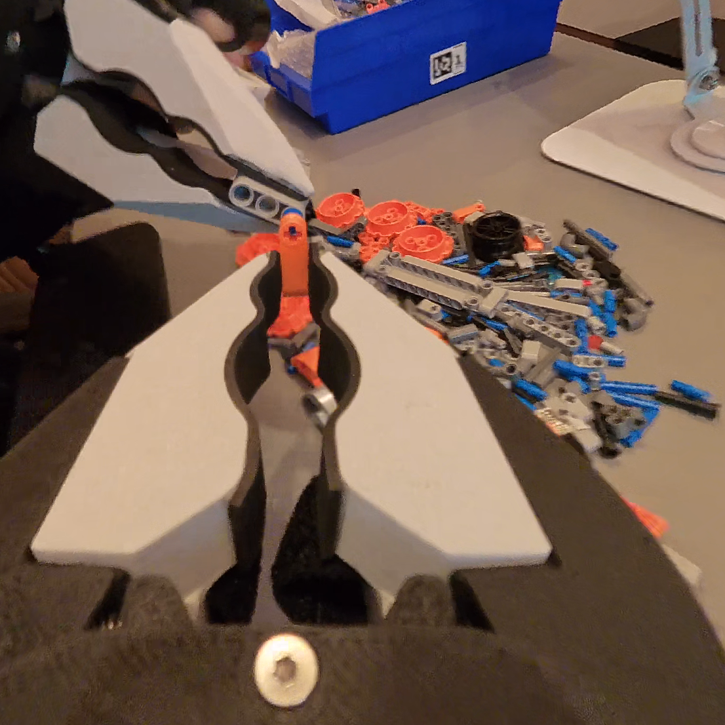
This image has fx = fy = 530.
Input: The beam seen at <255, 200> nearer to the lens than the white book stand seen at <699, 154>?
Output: yes
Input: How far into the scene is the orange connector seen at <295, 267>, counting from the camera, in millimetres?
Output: 139
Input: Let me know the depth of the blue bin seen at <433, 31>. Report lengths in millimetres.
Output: 482
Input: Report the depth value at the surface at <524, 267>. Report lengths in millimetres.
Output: 338
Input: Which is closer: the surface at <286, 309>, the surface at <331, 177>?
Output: surface at <286, 309>
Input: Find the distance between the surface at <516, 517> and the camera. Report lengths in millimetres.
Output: 74
